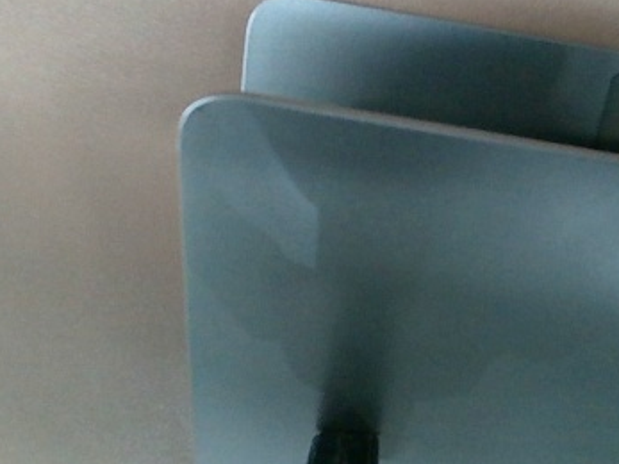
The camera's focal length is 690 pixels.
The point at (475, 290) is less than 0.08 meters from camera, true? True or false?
false
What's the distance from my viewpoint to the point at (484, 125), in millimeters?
159 millimeters
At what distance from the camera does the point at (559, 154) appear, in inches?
4.8 inches
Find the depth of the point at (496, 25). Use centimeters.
15.3 centimeters
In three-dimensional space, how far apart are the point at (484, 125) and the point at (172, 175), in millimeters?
79 millimeters
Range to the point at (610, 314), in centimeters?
13.8 centimeters
